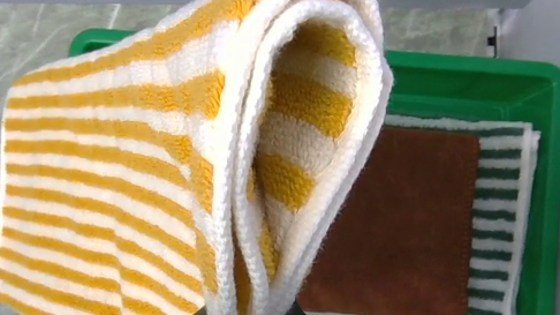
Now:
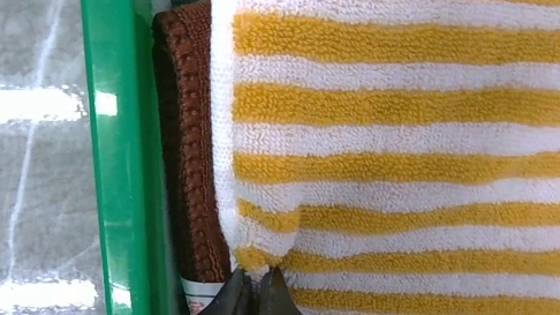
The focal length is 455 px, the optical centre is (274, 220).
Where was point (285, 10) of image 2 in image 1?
[136, 151]
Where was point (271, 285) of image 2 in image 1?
on the gripper
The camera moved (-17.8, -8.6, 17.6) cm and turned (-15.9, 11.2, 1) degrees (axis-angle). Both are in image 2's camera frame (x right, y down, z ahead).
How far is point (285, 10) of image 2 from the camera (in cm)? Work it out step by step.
In image 1: (136, 151)
Lens distortion: small
With the camera's turn undone = (136, 151) rotated by (15.9, -11.2, -1) degrees = (10, 3)
Disparity in x = 10 − 285 = -275 px
Pixels from centre = 10 − 274 = -264 px
Depth = (focal length × move right − pixels from centre × move ahead) ÷ disparity = (455 × (-17.8) − (-264) × 17.6) ÷ (-275) = (-8099 − (-4646.4)) ÷ (-275) = -3452.6 ÷ (-275) = 12.6 cm
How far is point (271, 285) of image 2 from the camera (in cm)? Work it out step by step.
In image 1: it moves with the camera, so can't triangulate
Estimated depth ≈ 12.2 cm
